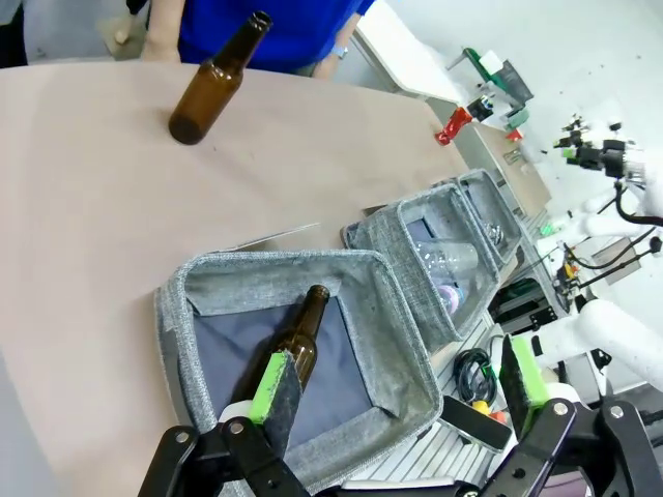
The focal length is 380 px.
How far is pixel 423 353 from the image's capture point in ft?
1.452

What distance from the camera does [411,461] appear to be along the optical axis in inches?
25.18

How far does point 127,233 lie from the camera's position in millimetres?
347

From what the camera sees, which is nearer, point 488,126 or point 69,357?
point 69,357

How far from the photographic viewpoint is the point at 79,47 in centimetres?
137.4

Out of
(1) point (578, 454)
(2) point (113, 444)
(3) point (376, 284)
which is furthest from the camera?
(3) point (376, 284)

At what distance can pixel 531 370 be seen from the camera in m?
0.107

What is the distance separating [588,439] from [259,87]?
64.8cm

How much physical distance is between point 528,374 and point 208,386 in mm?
308

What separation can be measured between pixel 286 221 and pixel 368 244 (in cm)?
12.1

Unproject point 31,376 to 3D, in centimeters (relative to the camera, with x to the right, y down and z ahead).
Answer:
(-25.2, 10.3, 23.0)

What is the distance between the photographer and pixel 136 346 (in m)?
0.310

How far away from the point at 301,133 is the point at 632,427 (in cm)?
61.5

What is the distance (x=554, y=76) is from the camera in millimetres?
2400

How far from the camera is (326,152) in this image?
63.6cm

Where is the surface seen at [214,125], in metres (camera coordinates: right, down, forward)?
(-0.164, -0.180, 0.490)

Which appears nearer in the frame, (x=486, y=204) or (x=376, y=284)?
(x=376, y=284)

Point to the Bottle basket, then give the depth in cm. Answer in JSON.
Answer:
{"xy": [168, 321], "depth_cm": 30.2}
